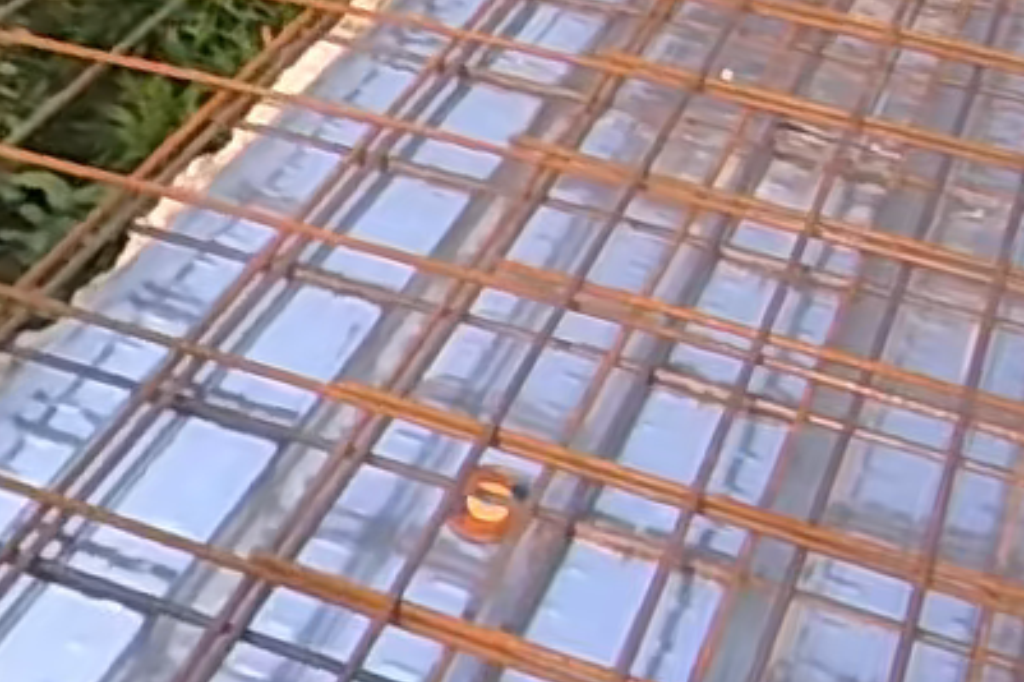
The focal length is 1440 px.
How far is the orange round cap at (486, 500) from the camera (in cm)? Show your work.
Endpoints: (501, 468), (473, 543)
Actual size ≈ 5.4 cm
Size in the image = sqrt((501 - 473)^2 + (543 - 468)^2) = 80 px
Distance from the camera = focal length * actual size / size in the image = 1440 * 5.4 / 80 = 97.2 cm
